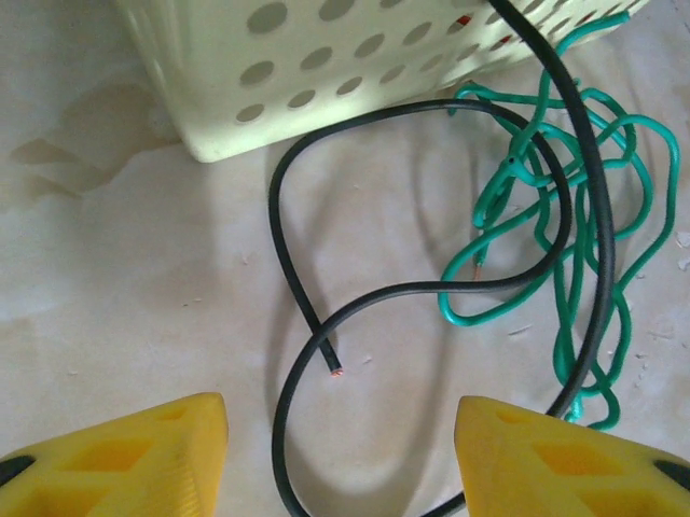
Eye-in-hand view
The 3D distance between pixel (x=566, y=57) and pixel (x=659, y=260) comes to 9.2 cm.
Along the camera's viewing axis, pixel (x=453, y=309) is 13.1 cm out.
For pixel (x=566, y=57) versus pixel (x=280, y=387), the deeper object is pixel (x=566, y=57).
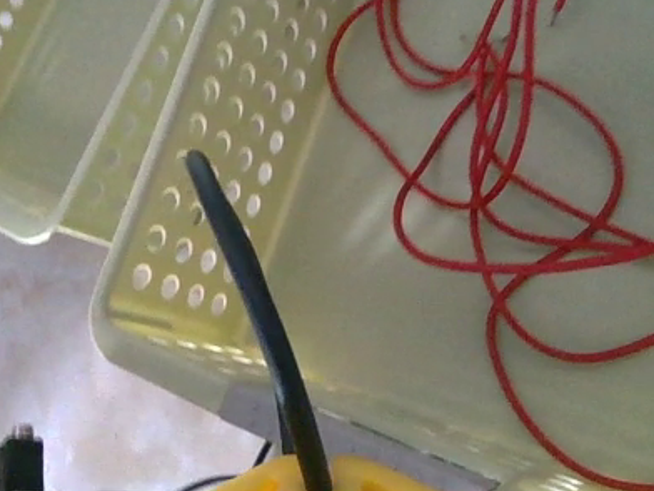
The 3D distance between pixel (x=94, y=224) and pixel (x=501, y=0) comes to 18.5 cm.
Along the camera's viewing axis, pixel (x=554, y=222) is 24.7 cm out.
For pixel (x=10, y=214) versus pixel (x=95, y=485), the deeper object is pixel (x=95, y=485).
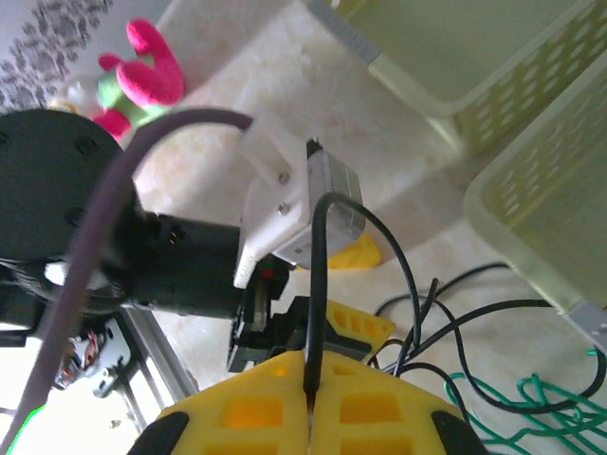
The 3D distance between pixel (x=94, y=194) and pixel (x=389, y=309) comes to 20.2 cm.
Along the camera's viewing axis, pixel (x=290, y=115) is 35.5 cm out.
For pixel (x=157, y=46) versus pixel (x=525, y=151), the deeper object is pixel (x=157, y=46).
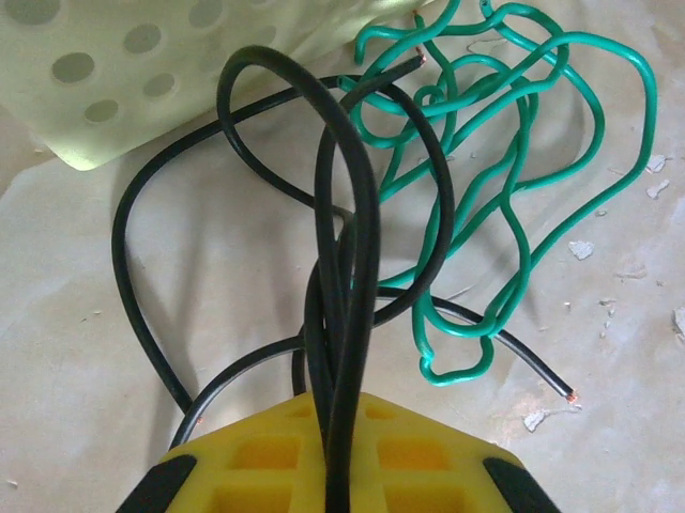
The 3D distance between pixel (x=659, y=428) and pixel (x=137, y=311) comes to 15.0 cm.
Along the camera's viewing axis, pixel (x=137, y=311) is 10.9 cm out.
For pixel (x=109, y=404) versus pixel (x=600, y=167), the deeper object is pixel (x=600, y=167).
